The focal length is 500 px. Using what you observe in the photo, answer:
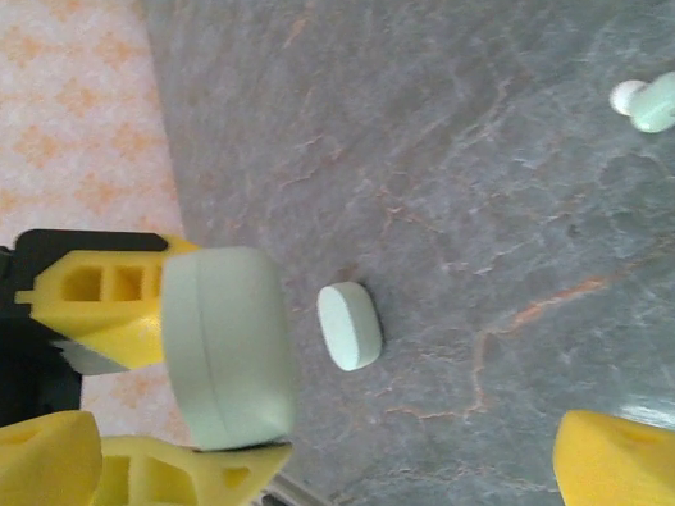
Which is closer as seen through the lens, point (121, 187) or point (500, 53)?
point (500, 53)

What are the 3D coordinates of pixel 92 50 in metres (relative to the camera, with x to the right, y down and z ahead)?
(-0.364, -0.301, 0.726)

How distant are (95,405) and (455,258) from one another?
2.010 ft

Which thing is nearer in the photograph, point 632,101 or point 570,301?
point 632,101

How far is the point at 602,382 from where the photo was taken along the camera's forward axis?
216mm

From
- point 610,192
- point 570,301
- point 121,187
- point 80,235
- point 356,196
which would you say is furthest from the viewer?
point 121,187

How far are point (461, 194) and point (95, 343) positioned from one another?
0.190 m

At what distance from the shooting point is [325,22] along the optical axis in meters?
0.335

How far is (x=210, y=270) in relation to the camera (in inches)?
4.22

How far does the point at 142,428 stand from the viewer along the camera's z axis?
2.354ft

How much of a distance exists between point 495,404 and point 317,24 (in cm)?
26.8

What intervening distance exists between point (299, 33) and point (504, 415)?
11.40 inches

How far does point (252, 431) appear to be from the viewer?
11.2 centimetres

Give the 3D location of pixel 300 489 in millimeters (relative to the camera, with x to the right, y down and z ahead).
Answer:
(-37, 238, 503)

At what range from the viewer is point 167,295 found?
0.104 meters

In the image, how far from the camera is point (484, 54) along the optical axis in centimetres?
23.5

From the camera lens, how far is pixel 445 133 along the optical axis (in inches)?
10.41

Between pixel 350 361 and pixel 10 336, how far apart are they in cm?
23.3

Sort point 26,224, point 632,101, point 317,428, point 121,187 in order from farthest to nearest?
point 121,187
point 26,224
point 317,428
point 632,101

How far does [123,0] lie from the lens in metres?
0.754

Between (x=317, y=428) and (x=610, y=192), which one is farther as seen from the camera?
(x=317, y=428)

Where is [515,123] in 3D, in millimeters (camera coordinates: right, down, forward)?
(81, -59, 229)

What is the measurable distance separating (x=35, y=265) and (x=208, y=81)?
441 mm
